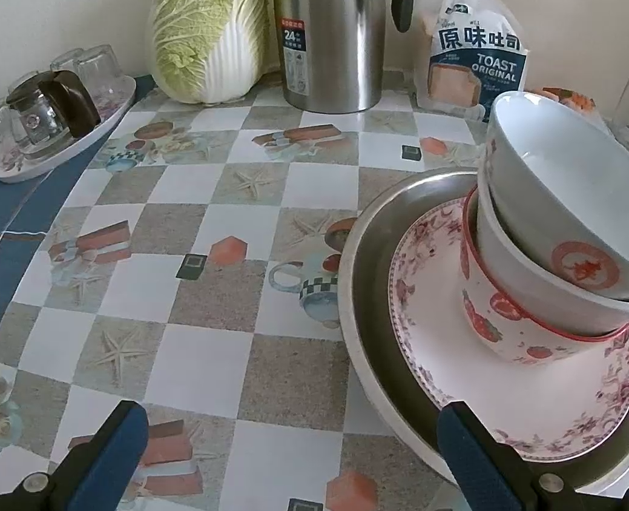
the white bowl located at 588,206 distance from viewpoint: 15.4 cm
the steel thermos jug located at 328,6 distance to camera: 33.0 cm
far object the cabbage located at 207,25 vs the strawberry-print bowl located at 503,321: the cabbage
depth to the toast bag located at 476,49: 34.1 cm
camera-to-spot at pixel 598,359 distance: 18.7 cm
